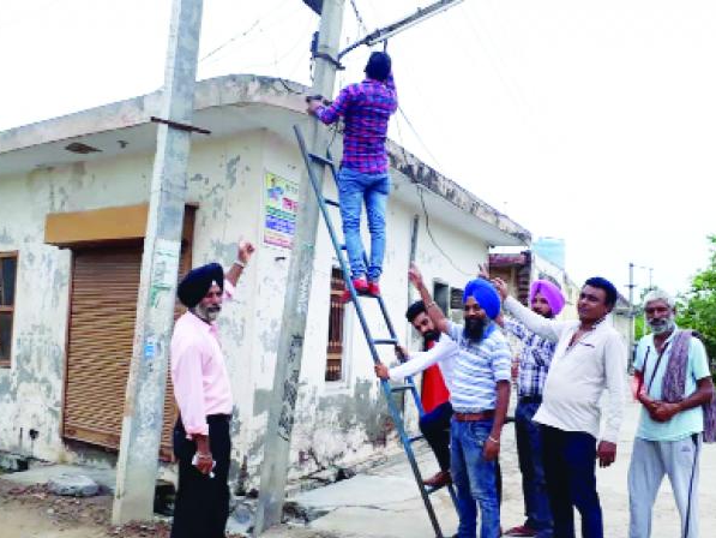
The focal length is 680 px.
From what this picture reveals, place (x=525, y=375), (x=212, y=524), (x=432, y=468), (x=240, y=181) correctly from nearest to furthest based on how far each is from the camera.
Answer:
(x=212, y=524) → (x=525, y=375) → (x=240, y=181) → (x=432, y=468)

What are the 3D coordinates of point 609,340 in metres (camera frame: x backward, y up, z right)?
(-3.42, -0.37, 1.29)

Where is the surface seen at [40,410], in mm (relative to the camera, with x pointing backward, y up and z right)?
(-7117, -1424, -3200)

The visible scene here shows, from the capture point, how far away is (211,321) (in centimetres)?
339

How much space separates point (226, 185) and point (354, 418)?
2776 millimetres

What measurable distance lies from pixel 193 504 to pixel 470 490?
5.13 feet

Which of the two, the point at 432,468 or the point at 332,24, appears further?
the point at 432,468

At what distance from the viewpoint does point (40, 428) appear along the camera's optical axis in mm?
7097

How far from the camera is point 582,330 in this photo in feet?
11.8

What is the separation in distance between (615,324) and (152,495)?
29210 millimetres

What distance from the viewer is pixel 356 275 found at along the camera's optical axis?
4.47 m

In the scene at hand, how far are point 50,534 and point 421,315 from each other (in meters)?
2.95

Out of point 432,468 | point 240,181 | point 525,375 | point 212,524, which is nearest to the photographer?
point 212,524

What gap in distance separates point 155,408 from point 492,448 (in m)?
2.41

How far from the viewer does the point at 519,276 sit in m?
12.4

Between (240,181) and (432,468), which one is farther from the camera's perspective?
(432,468)

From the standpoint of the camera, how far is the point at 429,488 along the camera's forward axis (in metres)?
5.42

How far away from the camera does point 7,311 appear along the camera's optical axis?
7.67 metres

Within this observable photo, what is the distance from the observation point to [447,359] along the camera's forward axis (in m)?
4.20

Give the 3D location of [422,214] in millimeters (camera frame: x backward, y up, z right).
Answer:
(-8558, 688, 820)

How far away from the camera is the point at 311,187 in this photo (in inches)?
185

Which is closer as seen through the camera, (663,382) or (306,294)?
(663,382)

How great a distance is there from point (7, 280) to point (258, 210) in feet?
12.2
